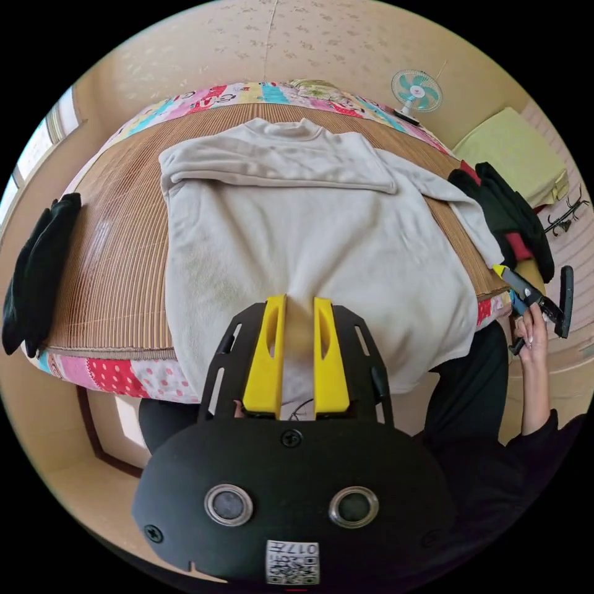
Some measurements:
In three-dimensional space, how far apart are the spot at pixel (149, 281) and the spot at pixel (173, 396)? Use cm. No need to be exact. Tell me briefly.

14 centimeters or so.

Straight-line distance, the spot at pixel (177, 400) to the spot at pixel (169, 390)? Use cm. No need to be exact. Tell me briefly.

Close to 2 centimeters.

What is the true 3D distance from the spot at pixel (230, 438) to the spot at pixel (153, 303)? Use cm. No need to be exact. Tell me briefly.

Around 19 centimeters, point to point.

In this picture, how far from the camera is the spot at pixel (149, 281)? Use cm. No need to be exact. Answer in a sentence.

Its depth is about 17 centimeters.

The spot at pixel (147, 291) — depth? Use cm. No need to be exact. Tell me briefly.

Approximately 16 centimeters.

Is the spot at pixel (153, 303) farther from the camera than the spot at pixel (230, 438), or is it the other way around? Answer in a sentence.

The spot at pixel (153, 303) sits farther back.

